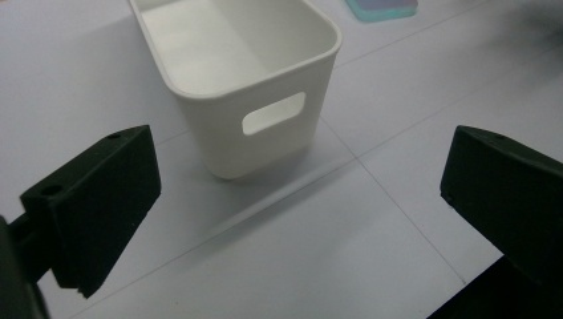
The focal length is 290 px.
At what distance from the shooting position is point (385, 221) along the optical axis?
0.199 metres

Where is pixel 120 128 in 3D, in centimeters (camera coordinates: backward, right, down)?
(-23.9, -13.5, -2.6)

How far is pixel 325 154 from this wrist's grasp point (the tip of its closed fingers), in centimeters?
12.3

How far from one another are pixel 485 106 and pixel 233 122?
232 millimetres

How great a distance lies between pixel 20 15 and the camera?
0.324 m

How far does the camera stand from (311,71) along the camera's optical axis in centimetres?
15.2

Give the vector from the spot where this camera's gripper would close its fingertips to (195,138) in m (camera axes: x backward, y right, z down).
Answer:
(-0.062, -0.055, -0.008)

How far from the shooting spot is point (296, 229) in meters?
0.195

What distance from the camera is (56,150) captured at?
0.743 ft

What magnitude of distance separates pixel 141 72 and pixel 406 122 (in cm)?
24.9

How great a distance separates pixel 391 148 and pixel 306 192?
0.080 m

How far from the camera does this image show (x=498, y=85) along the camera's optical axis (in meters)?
0.268

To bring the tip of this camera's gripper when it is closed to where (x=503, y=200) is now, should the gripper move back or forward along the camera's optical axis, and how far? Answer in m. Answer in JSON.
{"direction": "back", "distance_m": 0.035}

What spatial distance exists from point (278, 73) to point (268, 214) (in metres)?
0.100

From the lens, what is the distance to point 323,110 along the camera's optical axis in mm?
251

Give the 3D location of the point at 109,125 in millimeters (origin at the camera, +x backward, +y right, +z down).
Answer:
(-241, -145, -29)

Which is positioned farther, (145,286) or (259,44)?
(259,44)

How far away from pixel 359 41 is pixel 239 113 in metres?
0.209

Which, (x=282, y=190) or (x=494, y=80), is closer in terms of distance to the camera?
(x=282, y=190)

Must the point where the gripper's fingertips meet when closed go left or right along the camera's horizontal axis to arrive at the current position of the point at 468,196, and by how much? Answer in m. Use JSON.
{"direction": "right", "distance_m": 0.049}

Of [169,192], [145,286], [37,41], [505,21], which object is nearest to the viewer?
[145,286]

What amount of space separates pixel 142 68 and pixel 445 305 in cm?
31.1

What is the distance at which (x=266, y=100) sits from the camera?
15.2 cm

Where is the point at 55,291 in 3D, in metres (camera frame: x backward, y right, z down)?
(-0.172, -0.136, 0.079)

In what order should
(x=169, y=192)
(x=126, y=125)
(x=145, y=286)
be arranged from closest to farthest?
(x=145, y=286), (x=169, y=192), (x=126, y=125)

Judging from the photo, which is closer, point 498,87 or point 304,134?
point 304,134

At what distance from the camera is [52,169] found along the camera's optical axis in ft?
0.709
